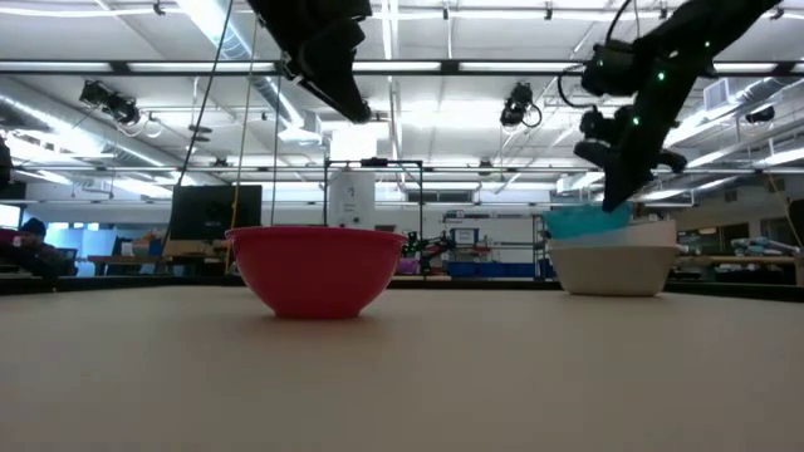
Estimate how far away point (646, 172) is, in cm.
57.8
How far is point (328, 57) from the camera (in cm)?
37.5
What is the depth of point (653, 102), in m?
0.520
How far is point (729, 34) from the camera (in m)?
0.489
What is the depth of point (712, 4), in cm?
47.5
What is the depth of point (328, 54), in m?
0.375
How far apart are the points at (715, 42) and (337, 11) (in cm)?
45.0
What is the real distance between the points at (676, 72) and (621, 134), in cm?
9.5
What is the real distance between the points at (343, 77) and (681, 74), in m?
0.407
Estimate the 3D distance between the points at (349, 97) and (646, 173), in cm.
42.1
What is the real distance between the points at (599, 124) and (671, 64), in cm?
10.8
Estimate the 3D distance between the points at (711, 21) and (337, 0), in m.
0.428
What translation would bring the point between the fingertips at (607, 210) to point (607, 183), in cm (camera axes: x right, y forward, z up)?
-1.0, -2.0, 3.7
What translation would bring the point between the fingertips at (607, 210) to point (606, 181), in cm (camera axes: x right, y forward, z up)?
-1.2, -2.0, 4.1
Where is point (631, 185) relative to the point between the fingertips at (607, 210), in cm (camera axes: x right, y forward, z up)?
0.9, -4.8, 3.3
